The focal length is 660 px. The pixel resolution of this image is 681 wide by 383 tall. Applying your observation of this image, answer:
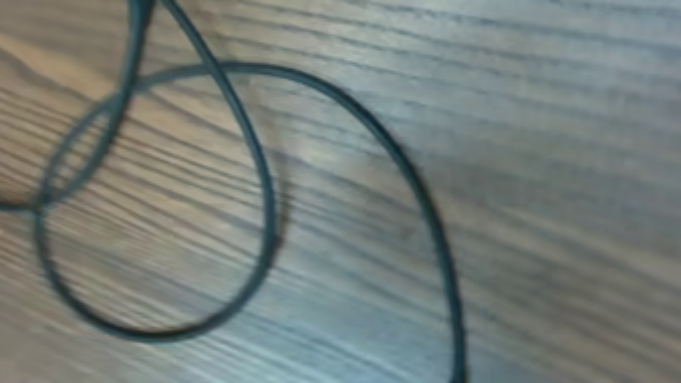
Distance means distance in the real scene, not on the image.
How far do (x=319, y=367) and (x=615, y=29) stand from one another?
0.159m

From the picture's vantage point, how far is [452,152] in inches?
9.01

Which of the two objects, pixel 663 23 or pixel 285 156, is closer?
pixel 663 23

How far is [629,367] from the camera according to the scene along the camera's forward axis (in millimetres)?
227

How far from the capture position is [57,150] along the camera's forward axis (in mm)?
266

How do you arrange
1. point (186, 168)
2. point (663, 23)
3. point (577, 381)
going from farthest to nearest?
point (186, 168), point (577, 381), point (663, 23)

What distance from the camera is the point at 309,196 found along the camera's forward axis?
24.4 cm

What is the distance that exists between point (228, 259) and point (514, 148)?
0.377 feet

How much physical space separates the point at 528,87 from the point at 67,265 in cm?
19.9

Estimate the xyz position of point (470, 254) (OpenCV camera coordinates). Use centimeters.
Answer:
(4.5, 2.2, 23.3)

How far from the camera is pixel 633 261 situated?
221 millimetres

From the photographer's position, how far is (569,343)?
9.07 inches

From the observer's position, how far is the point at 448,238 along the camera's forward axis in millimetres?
234

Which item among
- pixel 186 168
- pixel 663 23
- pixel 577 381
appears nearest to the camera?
pixel 663 23

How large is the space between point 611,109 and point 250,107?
0.124m

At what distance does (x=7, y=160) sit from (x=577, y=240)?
0.756ft

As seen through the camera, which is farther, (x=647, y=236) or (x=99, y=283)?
(x=99, y=283)

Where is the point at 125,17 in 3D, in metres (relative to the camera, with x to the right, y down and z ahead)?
(-0.084, -0.068, 0.249)

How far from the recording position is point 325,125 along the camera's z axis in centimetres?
23.8

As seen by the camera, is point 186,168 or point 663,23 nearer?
point 663,23

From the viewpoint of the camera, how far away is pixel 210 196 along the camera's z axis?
0.831ft

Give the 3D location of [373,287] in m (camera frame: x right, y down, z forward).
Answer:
(0.012, 0.035, 0.244)

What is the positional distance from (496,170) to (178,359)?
14.9 centimetres
